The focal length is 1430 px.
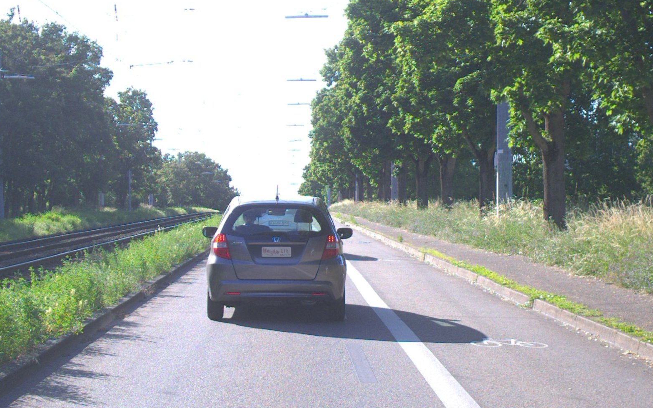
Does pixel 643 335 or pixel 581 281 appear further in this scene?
pixel 581 281

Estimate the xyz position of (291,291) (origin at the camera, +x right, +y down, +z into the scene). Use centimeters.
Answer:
(-39, 97, 1598)

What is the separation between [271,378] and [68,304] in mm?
2926

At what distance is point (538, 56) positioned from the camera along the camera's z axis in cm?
3021

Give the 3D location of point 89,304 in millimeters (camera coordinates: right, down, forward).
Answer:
(-2602, 1098, 15589)

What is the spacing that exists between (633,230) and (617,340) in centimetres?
1125

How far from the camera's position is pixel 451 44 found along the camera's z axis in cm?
3055

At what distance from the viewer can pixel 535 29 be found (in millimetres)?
24551

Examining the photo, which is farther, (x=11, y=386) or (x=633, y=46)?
(x=633, y=46)

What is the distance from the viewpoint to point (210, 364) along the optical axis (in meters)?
12.8

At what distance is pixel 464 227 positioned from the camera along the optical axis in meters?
43.6

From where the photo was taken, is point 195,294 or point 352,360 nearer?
point 352,360

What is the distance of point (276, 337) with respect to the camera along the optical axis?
15.2 meters

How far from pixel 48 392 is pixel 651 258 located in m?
13.6

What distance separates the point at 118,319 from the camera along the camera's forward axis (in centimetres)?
1641

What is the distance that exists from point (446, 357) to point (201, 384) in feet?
9.92

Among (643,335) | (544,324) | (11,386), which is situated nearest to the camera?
(11,386)

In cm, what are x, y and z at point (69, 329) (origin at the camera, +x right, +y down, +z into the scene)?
(-251, 122, 1389)

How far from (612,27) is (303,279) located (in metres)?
9.63

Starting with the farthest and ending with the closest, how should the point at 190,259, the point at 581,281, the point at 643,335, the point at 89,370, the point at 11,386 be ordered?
the point at 190,259, the point at 581,281, the point at 643,335, the point at 89,370, the point at 11,386

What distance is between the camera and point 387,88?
192ft

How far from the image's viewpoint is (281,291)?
15988 mm

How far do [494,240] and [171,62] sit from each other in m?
12.9
